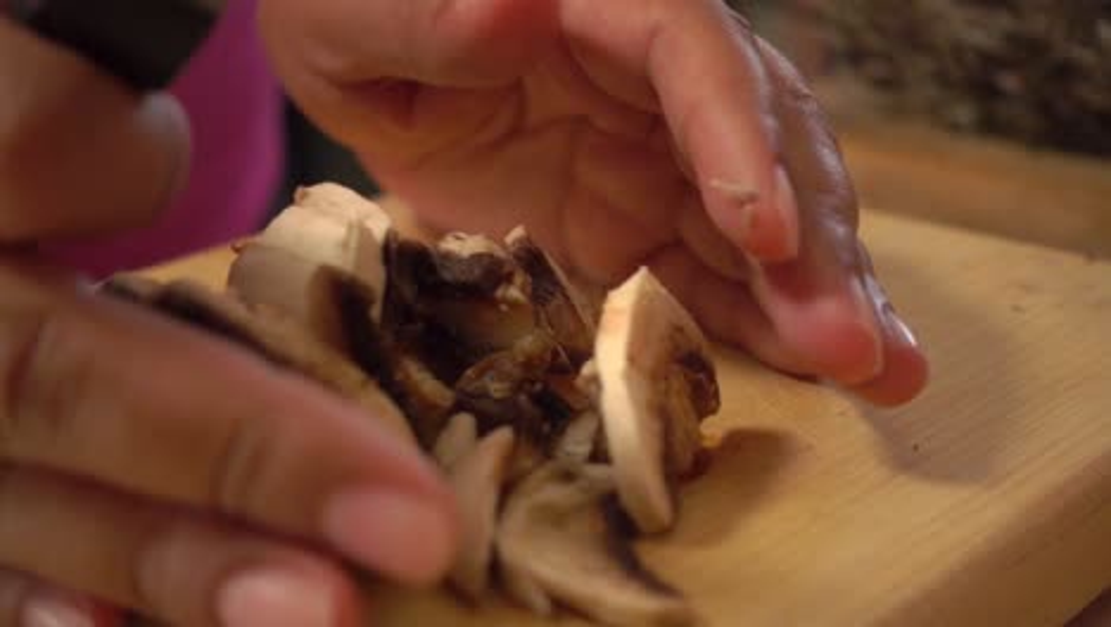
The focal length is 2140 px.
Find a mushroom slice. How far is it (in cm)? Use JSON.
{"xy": [264, 340], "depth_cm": 31.8}
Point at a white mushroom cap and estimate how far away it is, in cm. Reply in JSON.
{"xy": [646, 395], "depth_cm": 33.5}
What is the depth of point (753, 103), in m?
0.36
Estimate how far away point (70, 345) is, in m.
0.29
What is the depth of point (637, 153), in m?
0.44
